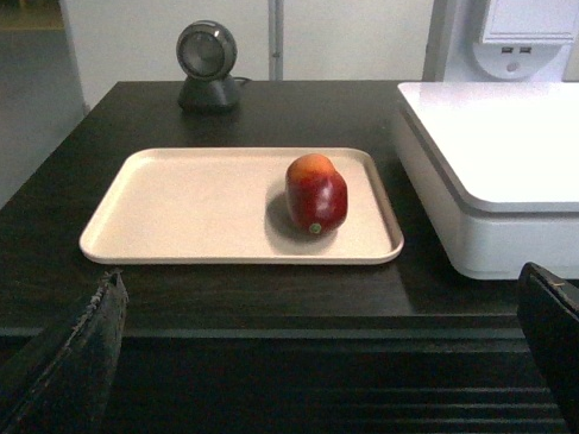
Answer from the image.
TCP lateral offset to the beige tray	11.3cm to the left
